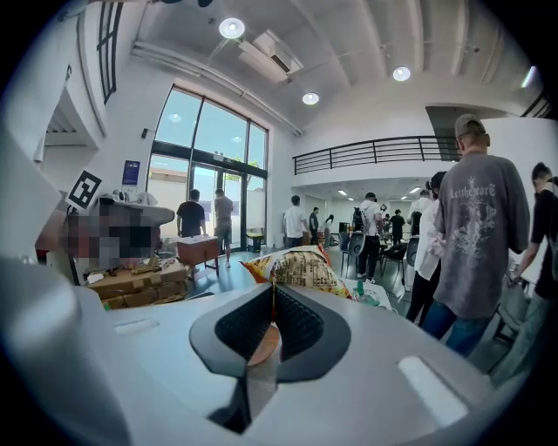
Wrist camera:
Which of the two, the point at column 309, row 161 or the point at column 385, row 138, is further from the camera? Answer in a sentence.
For the point at column 309, row 161 versus the point at column 385, row 138, the deeper object is the point at column 309, row 161.

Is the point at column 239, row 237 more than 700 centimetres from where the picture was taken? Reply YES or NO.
NO

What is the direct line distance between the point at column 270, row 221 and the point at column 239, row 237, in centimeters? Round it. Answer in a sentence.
The vector from the point at column 270, row 221 to the point at column 239, row 237 has a length of 117 centimetres.

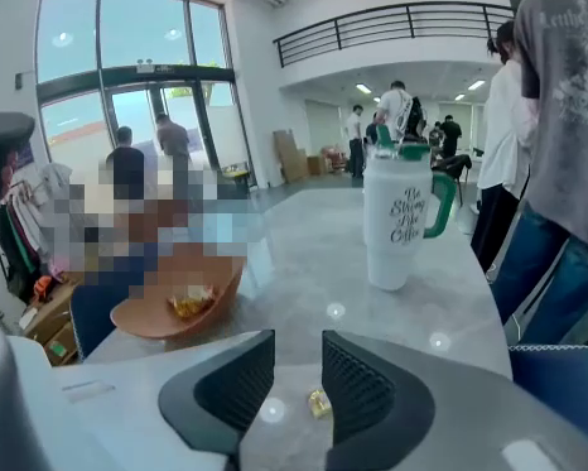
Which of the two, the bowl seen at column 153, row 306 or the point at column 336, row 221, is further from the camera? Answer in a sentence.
For the bowl seen at column 153, row 306 versus the point at column 336, row 221, the deeper object is the point at column 336, row 221.

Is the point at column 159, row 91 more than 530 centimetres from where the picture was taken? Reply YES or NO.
NO

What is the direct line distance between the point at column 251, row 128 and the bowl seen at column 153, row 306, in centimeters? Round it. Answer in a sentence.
The vector from the point at column 251, row 128 to the bowl seen at column 153, row 306 has a length of 418 centimetres.

